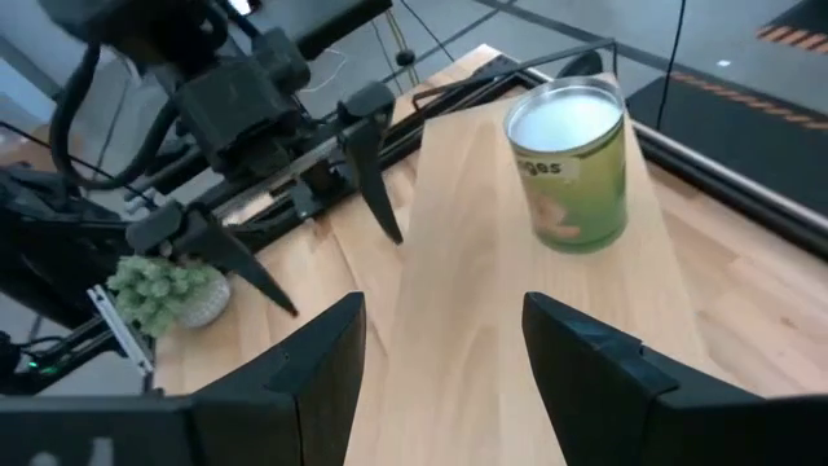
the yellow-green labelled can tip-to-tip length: 11.7 centimeters
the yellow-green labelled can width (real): 6.3 centimeters
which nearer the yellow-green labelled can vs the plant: the yellow-green labelled can
